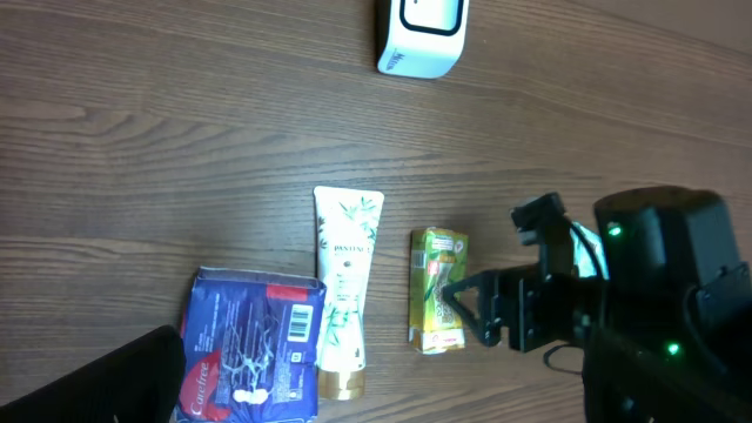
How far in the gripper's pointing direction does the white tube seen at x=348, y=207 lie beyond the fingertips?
Roughly 30.2 cm
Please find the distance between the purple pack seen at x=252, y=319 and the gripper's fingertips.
Roughly 26.9 cm
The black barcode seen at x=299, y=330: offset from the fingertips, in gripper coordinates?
Left by 7.2 cm, down by 17.8 cm, forward by 19.5 cm
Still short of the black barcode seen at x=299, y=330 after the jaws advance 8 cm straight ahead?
Yes
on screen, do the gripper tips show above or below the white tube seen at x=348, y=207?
Below
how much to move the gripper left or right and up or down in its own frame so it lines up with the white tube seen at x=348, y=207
Left by 3.2 cm, down by 10.4 cm
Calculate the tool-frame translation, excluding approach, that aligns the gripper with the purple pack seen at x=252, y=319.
Left by 11.0 cm, down by 15.8 cm
